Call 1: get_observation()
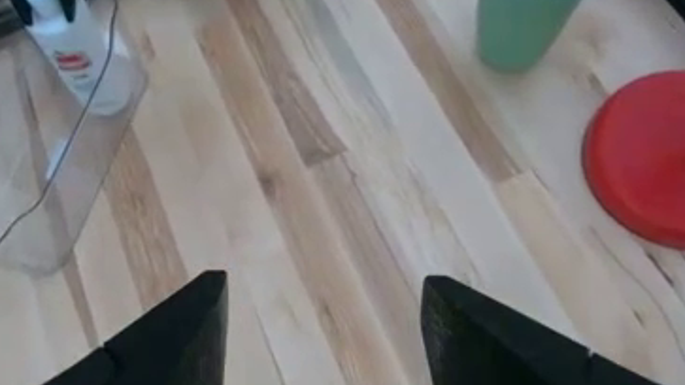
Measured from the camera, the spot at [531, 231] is 52 cm away.
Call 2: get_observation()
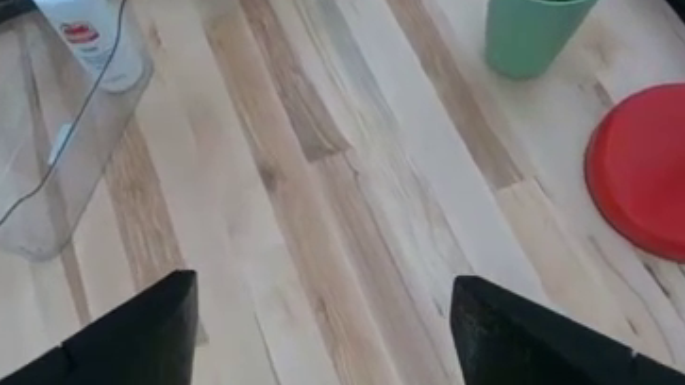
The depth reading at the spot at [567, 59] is 58 cm.
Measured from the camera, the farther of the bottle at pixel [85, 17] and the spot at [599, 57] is the spot at [599, 57].
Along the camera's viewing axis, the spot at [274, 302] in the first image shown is 50 cm out.
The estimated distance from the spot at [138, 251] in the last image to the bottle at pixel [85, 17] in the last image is 20 cm.
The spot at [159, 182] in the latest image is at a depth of 55 cm.
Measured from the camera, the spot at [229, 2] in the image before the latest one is 62 cm away.
